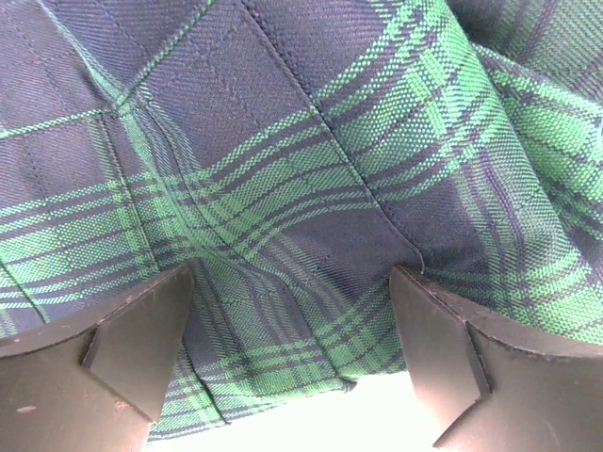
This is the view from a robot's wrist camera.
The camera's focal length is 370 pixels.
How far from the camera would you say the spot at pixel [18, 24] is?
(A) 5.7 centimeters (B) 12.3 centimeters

B

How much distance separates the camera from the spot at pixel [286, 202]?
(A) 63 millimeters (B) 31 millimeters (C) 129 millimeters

C

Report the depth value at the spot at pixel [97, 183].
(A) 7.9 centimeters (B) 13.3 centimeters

B

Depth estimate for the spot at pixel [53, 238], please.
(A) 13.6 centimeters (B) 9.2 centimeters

A

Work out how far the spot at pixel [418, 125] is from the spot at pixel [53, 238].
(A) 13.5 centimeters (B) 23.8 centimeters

A

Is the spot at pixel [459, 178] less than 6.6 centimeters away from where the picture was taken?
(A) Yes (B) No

B

